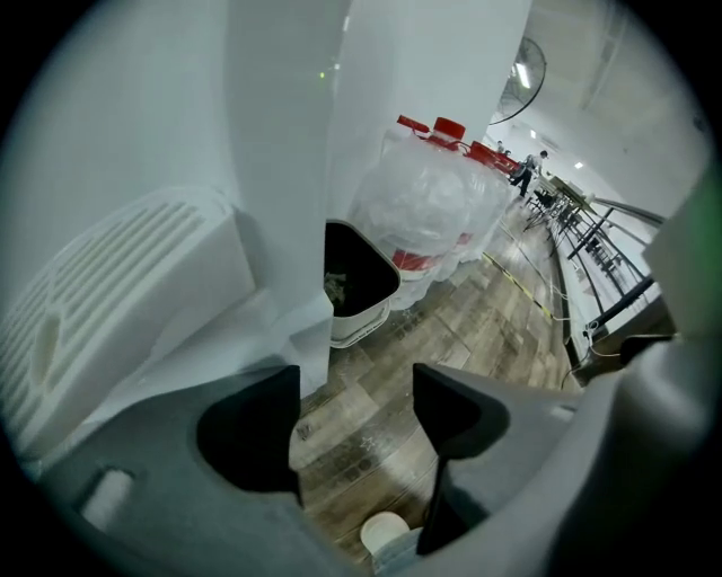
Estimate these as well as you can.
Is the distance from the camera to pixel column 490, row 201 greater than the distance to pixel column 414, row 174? Yes.
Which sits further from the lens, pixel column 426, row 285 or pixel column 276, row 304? Pixel column 426, row 285.
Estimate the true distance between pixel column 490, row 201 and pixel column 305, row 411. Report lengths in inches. 32.0 inches.
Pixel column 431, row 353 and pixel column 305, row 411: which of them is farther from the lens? Pixel column 431, row 353.
